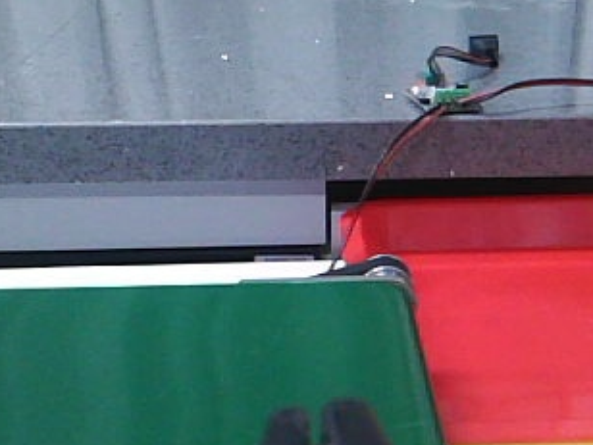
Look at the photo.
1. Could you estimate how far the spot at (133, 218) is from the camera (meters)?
0.604 m
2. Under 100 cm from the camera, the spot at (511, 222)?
yes
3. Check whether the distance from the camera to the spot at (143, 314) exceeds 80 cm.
no
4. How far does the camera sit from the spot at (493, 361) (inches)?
19.4 in
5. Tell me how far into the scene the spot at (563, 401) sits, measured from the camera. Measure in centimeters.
45.9 cm
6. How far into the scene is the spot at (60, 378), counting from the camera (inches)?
14.3 in
